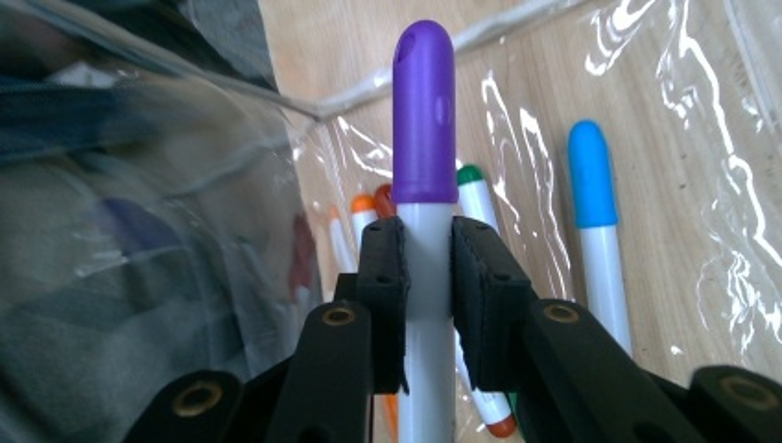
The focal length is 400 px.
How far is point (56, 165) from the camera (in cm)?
26.1
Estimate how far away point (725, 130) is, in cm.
16.7
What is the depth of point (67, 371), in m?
0.216
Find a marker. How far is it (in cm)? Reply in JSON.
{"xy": [587, 148], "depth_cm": 17.2}
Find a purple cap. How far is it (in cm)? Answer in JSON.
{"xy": [426, 150], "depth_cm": 11.5}
